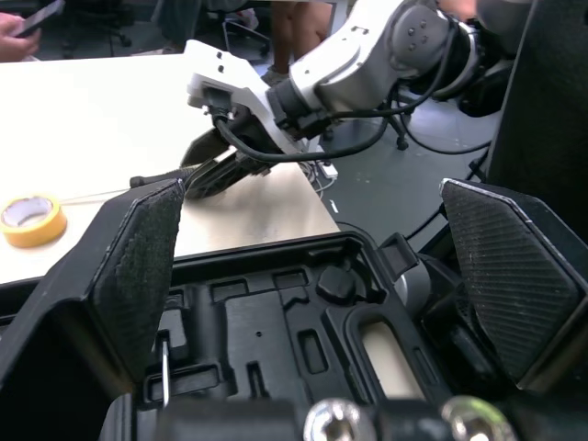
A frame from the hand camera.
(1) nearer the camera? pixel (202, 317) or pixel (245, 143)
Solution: pixel (202, 317)
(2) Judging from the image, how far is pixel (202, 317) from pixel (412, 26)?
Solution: roughly 0.260 m
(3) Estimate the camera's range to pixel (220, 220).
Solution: roughly 0.341 m
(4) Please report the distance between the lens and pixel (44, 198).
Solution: roughly 0.312 m
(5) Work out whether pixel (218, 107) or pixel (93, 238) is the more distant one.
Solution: pixel (218, 107)
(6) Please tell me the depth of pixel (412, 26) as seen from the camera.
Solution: roughly 0.262 m
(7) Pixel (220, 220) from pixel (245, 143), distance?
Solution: roughly 0.079 m
